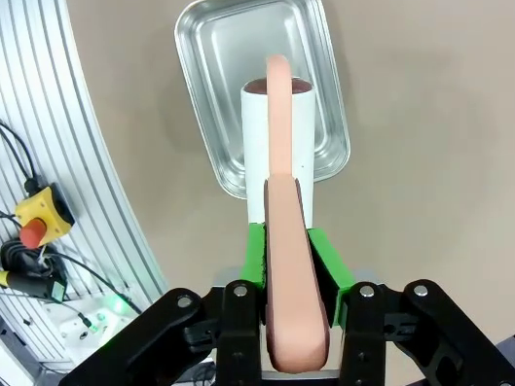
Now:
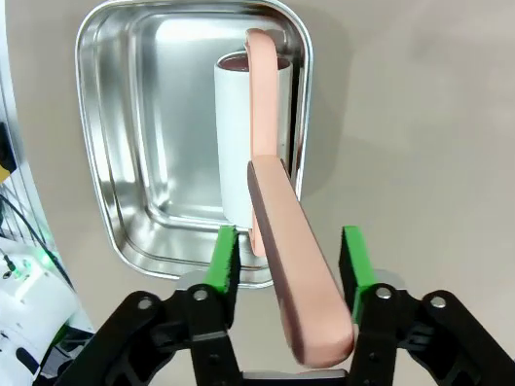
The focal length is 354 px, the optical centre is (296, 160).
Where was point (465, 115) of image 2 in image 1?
[418, 26]
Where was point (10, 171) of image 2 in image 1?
[70, 225]
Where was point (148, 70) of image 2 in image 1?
[211, 57]
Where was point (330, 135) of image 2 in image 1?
[341, 65]
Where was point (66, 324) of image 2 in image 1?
hidden
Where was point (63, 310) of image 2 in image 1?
hidden
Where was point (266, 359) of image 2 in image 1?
hidden
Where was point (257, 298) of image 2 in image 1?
[329, 219]
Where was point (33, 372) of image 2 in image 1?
out of view
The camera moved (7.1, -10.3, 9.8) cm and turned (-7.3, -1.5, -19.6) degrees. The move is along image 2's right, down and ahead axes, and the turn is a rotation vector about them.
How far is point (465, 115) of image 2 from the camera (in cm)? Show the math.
Same point in image 1: (418, 26)
Lens distortion: too large to triangulate
Depth by eye ≈ 23.4 cm
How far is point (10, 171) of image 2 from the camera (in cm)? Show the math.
Same point in image 1: (70, 225)
Lens distortion: too large to triangulate
Depth by eye ≈ 41.2 cm
